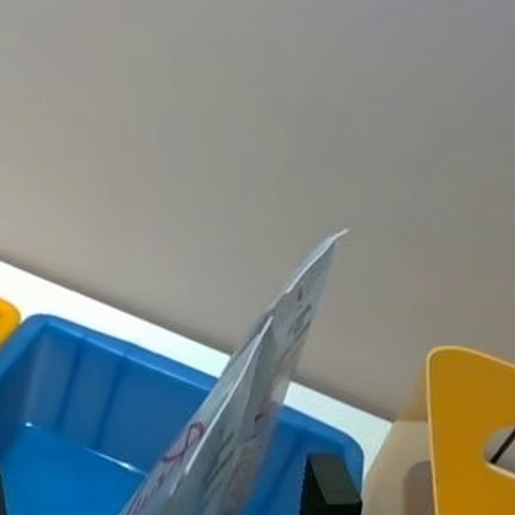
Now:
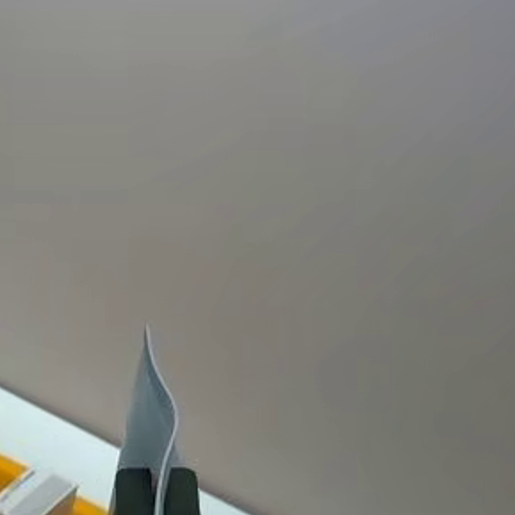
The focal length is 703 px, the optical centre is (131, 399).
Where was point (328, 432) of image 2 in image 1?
[213, 190]
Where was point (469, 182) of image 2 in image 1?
out of view
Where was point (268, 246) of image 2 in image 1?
out of view
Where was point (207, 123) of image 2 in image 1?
out of view
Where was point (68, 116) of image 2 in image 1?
out of view
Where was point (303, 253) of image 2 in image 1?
out of view
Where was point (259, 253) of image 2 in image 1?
out of view
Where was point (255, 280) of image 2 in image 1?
out of view
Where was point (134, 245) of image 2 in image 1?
out of view
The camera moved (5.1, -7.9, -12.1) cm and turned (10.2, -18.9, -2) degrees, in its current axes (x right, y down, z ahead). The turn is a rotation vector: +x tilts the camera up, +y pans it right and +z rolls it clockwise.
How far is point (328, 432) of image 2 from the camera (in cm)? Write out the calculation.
Same point in image 1: (213, 190)
Lens distortion: small
With the camera's turn undone = (213, 190) rotated by (-10.2, 18.9, 2) degrees = (465, 315)
Parallax in x = 465 - 328 = 137 px
Pixels from centre = 465 - 131 = 334 px
Depth = (focal length * move right - pixels from centre * move ahead) / parallax = (703 * 5.1 - 334 * (-12.1)) / 137 = (3585.3 - (-4041.4)) / 137 = 7626.7 / 137 = 55.7 cm
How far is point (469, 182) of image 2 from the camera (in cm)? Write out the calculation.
Same point in image 1: out of view, so can't triangulate
Depth by eye: about 43.2 cm
